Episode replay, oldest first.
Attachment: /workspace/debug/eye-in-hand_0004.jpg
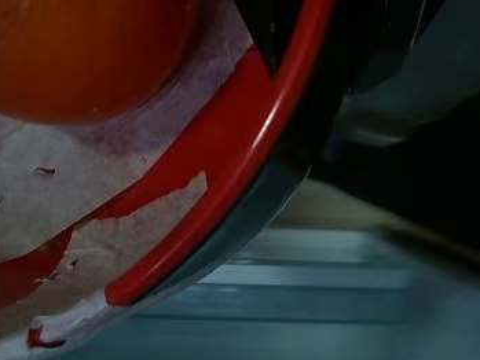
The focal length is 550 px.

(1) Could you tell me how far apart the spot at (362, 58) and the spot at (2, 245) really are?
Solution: 10.3 cm.
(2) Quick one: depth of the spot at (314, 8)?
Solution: 5.9 cm.
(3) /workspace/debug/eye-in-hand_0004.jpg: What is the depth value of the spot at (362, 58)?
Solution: 7.2 cm.
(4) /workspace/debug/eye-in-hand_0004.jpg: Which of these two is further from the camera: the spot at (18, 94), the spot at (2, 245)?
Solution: The spot at (2, 245).
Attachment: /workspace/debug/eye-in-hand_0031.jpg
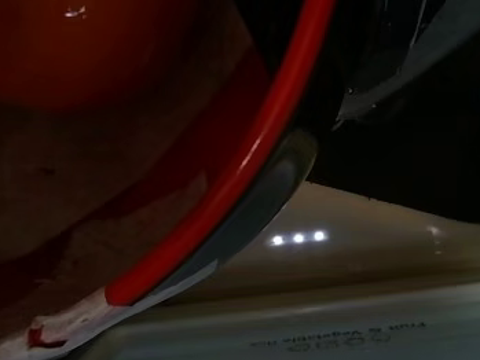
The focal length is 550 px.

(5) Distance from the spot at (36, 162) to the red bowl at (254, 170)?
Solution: 9.1 cm.
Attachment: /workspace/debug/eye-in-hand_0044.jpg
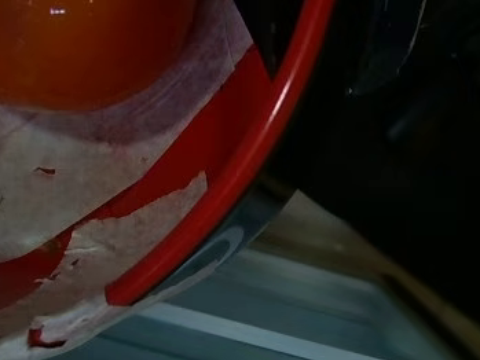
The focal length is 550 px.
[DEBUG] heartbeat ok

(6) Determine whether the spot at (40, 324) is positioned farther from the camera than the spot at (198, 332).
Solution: Nope.
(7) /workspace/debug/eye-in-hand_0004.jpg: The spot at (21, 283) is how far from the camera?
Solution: 11.5 cm.
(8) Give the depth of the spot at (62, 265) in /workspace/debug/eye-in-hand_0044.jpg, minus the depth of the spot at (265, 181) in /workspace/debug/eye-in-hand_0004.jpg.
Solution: 5.1 cm.
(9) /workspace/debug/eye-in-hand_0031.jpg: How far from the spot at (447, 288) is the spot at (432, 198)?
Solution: 11.6 cm.
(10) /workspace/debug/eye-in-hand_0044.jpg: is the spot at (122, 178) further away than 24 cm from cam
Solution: Nope.
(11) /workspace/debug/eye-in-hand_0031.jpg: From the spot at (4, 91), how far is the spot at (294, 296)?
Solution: 55.4 cm.
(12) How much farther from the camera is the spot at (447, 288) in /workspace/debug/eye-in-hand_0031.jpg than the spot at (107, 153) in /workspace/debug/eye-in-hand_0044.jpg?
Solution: 44.4 cm.
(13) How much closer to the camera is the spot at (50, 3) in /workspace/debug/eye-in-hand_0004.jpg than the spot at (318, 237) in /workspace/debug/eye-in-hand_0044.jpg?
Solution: 56.8 cm.
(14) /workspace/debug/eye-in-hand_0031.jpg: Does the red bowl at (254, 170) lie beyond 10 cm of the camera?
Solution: Nope.
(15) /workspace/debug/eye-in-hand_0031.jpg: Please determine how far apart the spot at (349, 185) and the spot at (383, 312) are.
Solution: 16.0 cm.
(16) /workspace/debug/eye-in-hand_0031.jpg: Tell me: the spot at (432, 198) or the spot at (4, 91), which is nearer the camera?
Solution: The spot at (4, 91).
